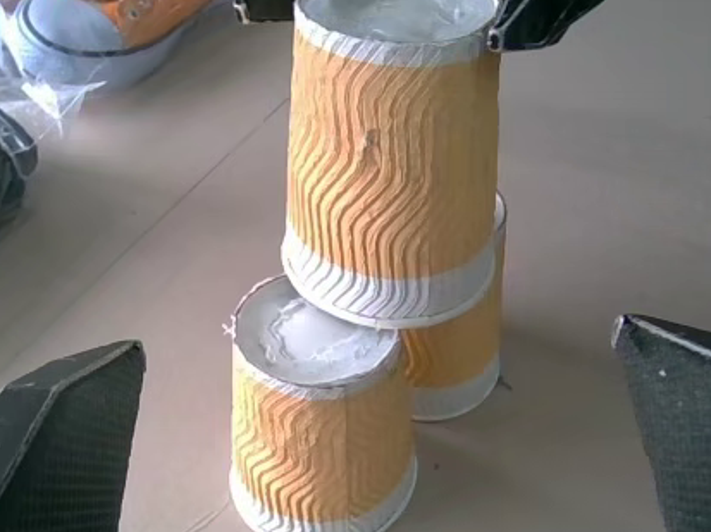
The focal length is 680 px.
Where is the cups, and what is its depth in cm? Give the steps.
Pixel: (391, 164)
Edge pixels: (290, 142), (496, 150)
Size in the image = √((496 - 290)² + (150 - 142)²) = 206 px
Real size ≈ 6.0 cm
Depth = focal length × real size / size in the image = 680 × 6.0 / 206 = 19.8 cm
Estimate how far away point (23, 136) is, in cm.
37.4
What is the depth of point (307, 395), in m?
0.20
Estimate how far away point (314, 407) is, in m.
0.20
